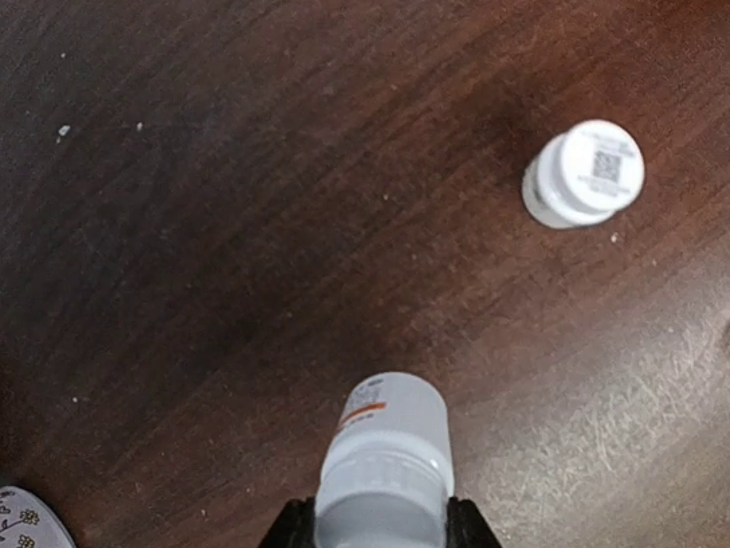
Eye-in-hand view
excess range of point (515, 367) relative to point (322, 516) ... 82 millimetres.
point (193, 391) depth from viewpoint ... 187 millimetres.
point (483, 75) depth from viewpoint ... 161 millimetres.
